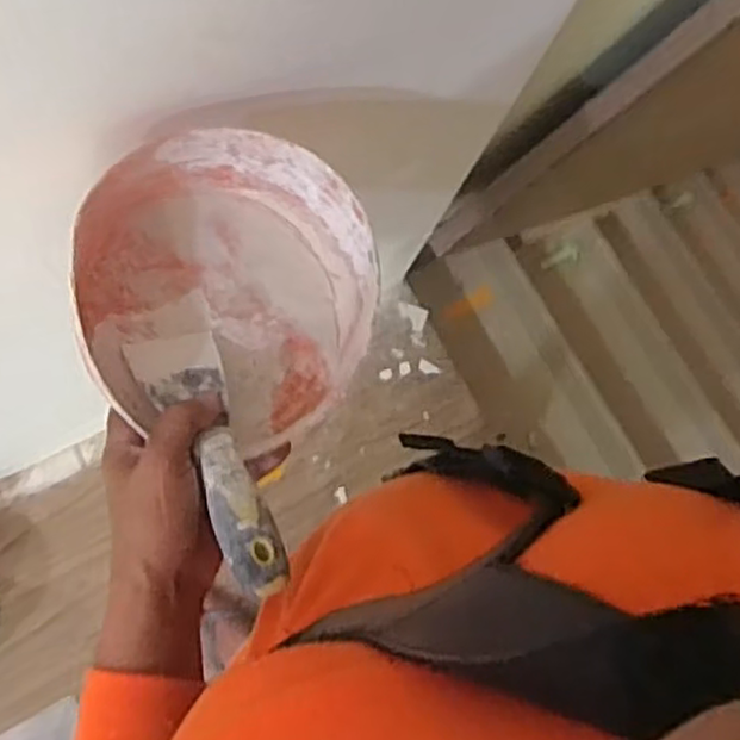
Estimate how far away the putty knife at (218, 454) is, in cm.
49.7
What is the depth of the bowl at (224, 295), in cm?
56.2
